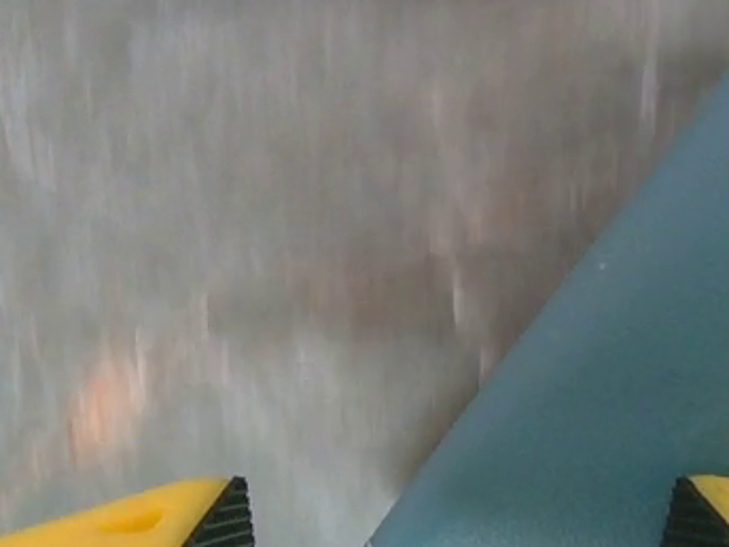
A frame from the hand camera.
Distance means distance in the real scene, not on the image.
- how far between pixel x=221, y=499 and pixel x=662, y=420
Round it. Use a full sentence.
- Measured point to point, pixel x=221, y=499 and pixel x=662, y=420 are 5 centimetres apart.
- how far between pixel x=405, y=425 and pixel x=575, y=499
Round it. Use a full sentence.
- Measured point to point, pixel x=405, y=425 and pixel x=575, y=499 are 3 centimetres apart.
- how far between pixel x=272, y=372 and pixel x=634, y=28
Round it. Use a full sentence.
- Measured point to point, pixel x=272, y=372 and pixel x=634, y=28 are 7 centimetres apart.
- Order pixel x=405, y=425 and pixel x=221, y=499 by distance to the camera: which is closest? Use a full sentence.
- Between pixel x=221, y=499 and pixel x=405, y=425, the nearer to the camera turns out to be pixel x=221, y=499.
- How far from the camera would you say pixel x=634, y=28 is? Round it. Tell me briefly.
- Measured from the camera, pixel x=634, y=28 is 10 centimetres away.
